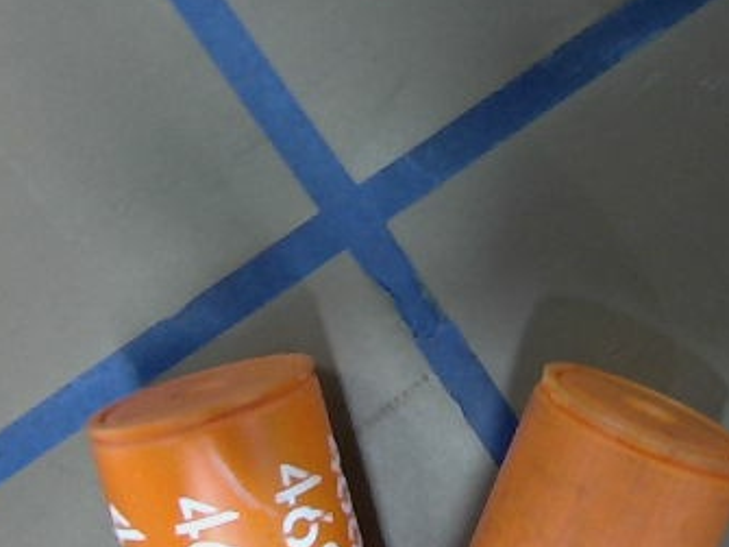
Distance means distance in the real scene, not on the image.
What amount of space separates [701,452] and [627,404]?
0.02 m

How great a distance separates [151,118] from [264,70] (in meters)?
0.03

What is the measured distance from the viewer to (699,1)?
0.689ft

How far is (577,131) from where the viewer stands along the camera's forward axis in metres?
0.22

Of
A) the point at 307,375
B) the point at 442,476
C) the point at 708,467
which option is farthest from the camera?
the point at 442,476

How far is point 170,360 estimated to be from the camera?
0.24 meters

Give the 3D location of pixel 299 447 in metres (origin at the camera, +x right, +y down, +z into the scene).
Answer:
(-0.012, 0.034, 0.199)

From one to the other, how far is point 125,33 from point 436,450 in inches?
4.55

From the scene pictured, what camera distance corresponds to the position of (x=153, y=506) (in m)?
0.19

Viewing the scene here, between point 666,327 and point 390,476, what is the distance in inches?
2.81

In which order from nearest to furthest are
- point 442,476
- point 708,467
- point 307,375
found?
point 708,467 < point 307,375 < point 442,476

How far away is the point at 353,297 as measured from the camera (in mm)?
228

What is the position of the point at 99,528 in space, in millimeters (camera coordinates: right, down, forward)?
(-61, 59, 244)

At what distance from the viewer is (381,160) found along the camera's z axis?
0.733 feet

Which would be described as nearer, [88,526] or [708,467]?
[708,467]

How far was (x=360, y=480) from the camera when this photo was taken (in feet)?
0.77

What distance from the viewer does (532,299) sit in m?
0.22

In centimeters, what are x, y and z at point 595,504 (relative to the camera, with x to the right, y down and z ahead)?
(4.3, 4.3, 18.5)

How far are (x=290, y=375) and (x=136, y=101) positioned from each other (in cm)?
7.3

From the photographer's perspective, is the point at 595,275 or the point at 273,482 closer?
the point at 273,482

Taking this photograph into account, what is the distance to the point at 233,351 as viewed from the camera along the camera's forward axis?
0.766ft

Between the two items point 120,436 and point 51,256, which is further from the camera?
point 51,256

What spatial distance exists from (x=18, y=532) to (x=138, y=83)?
0.355 feet
